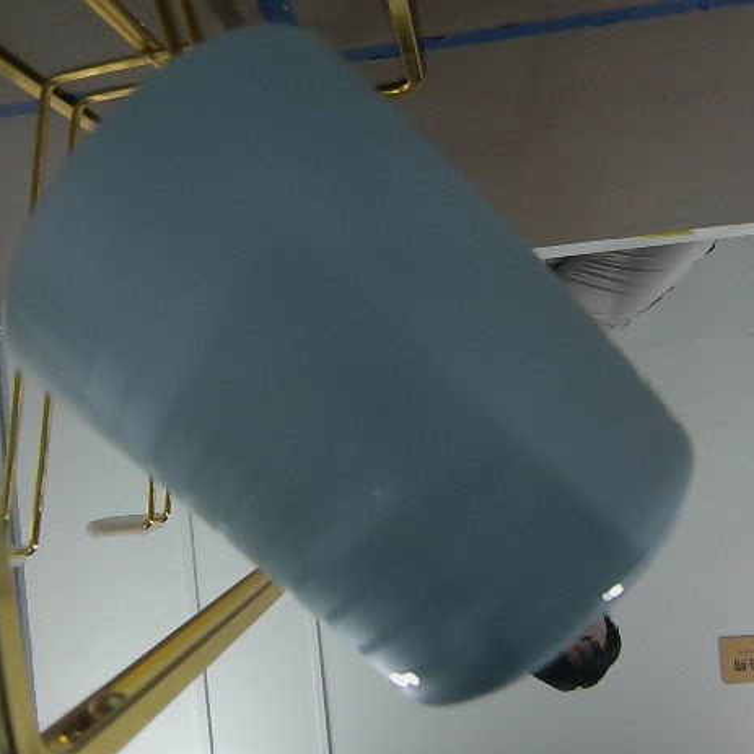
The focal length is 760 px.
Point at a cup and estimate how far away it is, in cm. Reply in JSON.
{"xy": [331, 373], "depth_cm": 11.3}
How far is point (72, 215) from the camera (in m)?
0.11
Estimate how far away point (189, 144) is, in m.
0.11
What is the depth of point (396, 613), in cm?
12.5
